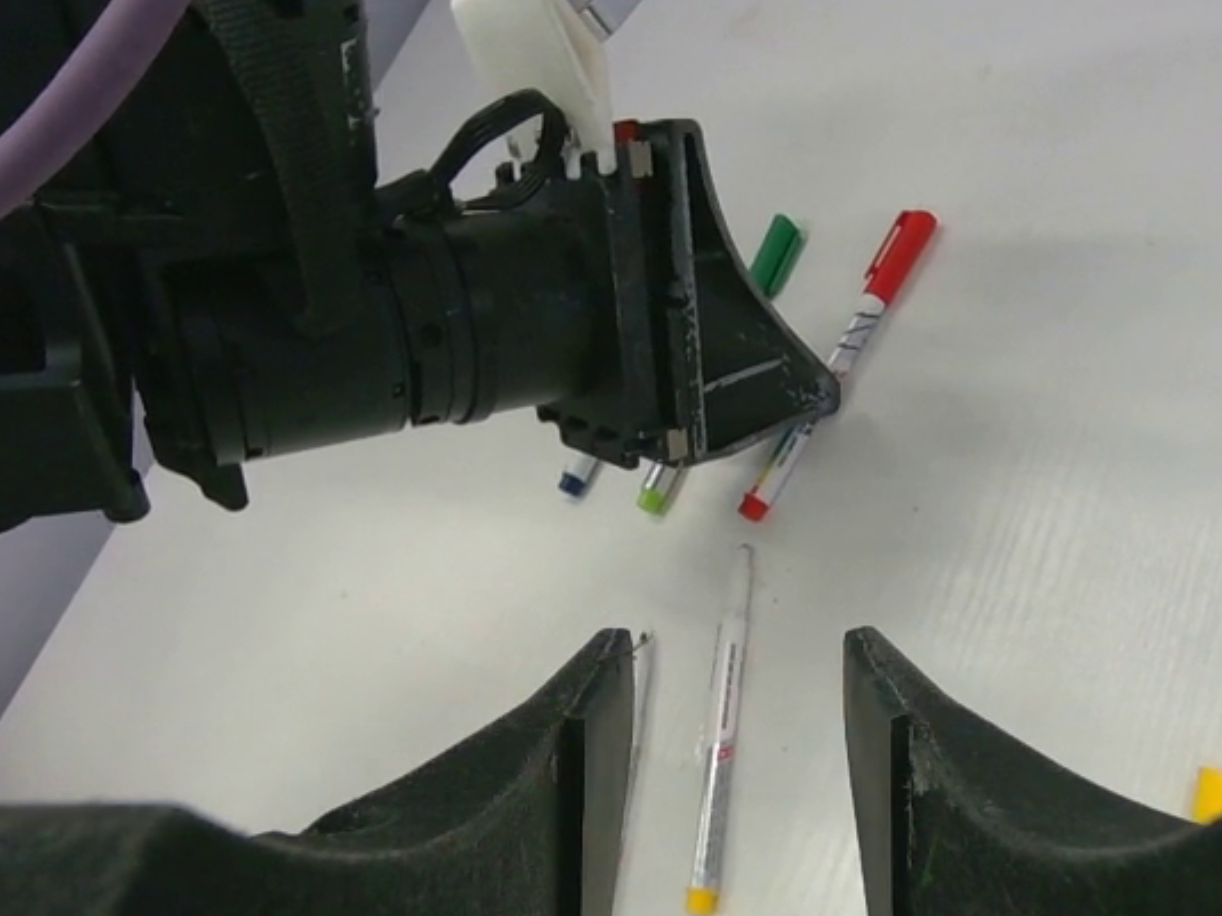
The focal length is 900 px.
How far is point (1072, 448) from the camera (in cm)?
29.1
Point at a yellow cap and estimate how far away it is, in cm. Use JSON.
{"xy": [1218, 791], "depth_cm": 22.4}
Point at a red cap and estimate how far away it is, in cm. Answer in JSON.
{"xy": [914, 229], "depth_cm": 35.0}
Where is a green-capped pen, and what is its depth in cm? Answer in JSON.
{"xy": [782, 243], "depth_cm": 38.8}
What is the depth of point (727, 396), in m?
0.293
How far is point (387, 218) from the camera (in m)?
0.217
